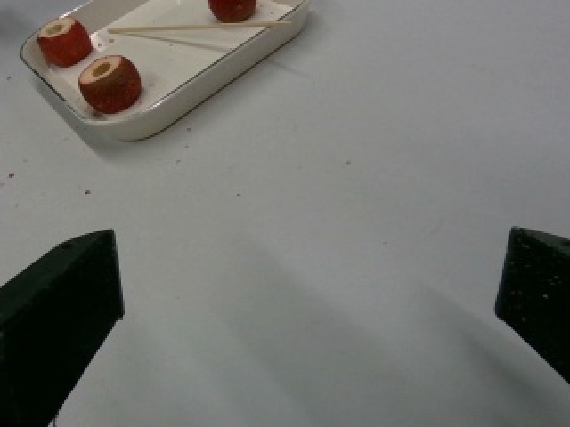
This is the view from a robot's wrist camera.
### I'm trying to tell which is farther from the camera, the white square tray @ <189, 84> or the point at <547, 287>.
The white square tray @ <189, 84>.

### What's the distance to the thin wooden skewer @ <207, 25> from the camera position? No need to be exact.
Around 240 mm.

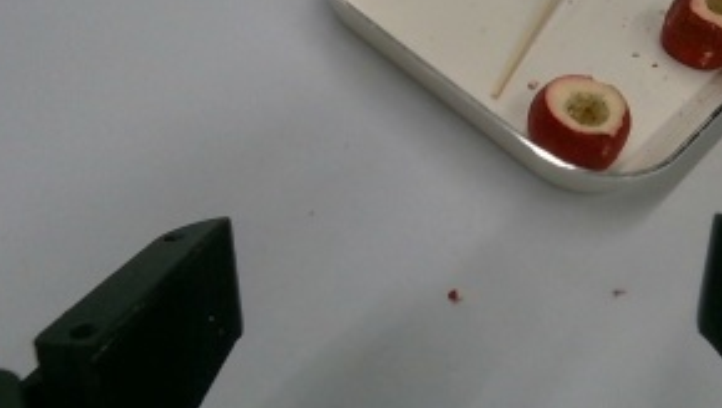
### What's the distance to the point at <621, 51> from the camera position? No need to be exact.
Around 196 mm.

